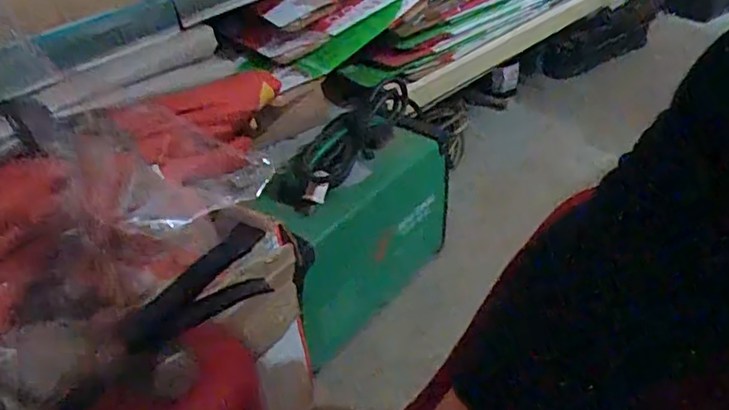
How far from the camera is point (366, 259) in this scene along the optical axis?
875mm

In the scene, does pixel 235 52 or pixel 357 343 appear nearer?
pixel 235 52

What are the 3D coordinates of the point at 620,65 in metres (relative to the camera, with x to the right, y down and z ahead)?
(0.650, -0.355, 1.467)

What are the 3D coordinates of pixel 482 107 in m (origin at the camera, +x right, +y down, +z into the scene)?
(0.272, -0.226, 1.342)

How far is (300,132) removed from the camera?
0.961 meters

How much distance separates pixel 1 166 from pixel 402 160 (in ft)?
1.633

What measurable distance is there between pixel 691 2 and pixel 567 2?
617 mm

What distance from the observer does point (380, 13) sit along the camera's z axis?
36.38 inches

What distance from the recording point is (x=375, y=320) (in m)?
0.971

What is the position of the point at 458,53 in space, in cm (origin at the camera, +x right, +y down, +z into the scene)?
(17.5, -28.1, 108.1)

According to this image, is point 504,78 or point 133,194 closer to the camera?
point 133,194

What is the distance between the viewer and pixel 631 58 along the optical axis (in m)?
1.498

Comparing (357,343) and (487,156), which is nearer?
(357,343)

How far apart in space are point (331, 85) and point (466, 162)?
0.417 m

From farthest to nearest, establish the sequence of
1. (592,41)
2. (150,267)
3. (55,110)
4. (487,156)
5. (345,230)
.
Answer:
(592,41), (487,156), (345,230), (55,110), (150,267)

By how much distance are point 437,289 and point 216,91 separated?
1.658 feet

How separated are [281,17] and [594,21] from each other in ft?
2.784

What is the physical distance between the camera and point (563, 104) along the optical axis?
145.3 cm

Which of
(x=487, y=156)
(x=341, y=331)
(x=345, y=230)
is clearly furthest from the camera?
(x=487, y=156)

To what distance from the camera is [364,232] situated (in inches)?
32.89

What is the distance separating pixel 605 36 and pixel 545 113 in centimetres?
24.4

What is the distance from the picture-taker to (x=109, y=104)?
64.2 centimetres

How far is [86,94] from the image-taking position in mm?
627
